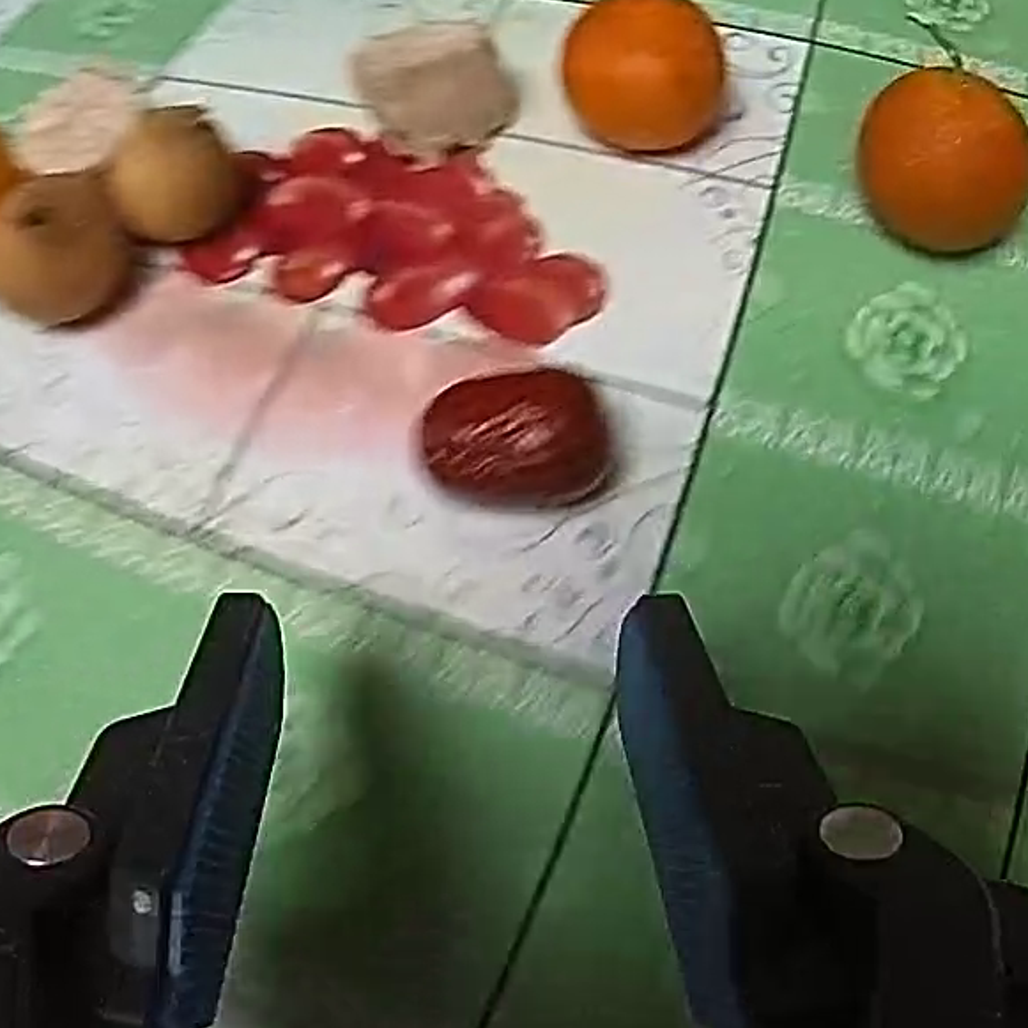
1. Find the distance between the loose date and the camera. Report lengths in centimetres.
15.0 centimetres
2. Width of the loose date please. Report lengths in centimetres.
2.0 centimetres
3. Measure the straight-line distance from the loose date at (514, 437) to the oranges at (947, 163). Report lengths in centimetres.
8.3 centimetres
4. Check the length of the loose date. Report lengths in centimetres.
2.8 centimetres
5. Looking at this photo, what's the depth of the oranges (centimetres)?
15.8 centimetres
